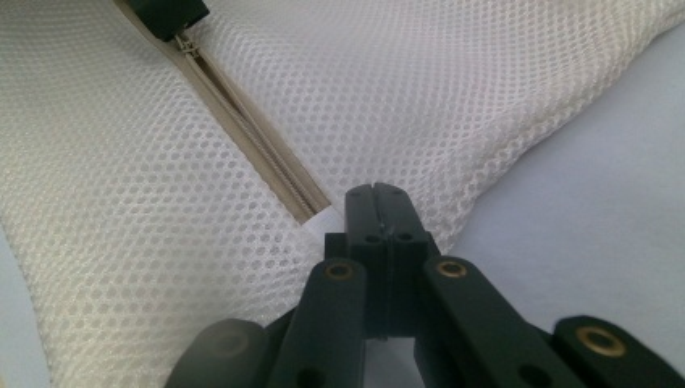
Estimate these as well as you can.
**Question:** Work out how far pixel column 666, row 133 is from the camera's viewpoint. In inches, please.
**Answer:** 5.4 inches

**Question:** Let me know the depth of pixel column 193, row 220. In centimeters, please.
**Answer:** 9.7 centimeters

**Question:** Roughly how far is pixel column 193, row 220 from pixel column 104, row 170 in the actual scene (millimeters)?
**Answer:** 35 millimeters

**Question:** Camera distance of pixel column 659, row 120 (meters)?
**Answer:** 0.139 meters

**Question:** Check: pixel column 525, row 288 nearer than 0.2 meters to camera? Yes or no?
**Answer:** Yes

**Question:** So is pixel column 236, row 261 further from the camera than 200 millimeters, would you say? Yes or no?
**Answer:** No

